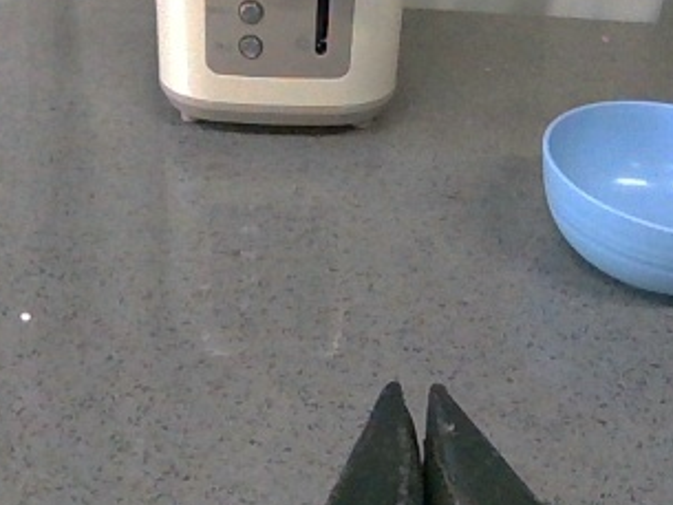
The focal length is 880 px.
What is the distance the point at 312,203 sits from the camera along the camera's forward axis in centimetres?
48.6

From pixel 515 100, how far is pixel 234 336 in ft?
1.049

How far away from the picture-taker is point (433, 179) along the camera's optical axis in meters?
0.517

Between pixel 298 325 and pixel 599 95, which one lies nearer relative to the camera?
pixel 298 325

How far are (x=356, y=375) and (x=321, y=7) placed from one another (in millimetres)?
229

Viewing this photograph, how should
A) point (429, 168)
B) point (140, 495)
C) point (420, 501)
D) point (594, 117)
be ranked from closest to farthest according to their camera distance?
1. point (420, 501)
2. point (140, 495)
3. point (594, 117)
4. point (429, 168)

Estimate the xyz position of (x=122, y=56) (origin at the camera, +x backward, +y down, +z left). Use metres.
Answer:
(-0.644, -0.145, 0.158)

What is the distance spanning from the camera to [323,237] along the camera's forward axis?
0.459 meters

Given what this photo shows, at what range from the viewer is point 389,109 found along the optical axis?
59.2 centimetres

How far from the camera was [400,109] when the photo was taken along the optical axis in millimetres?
593

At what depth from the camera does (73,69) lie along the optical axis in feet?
2.037

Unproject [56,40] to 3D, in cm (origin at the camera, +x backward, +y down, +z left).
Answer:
(-66.7, -16.3, 21.5)

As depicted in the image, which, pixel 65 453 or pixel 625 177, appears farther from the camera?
pixel 625 177

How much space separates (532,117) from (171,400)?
34.6 cm

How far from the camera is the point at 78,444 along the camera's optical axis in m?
0.332

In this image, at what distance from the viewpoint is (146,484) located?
31.8 centimetres

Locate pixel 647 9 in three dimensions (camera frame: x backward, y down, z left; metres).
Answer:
(-0.760, -0.210, -0.269)

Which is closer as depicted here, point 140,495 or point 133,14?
point 140,495

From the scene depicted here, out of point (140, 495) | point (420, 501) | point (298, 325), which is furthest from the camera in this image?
point (298, 325)

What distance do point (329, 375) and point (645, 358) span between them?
141mm

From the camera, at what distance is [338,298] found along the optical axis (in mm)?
416

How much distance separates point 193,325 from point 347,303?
0.237ft

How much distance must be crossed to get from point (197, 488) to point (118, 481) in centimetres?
2.9
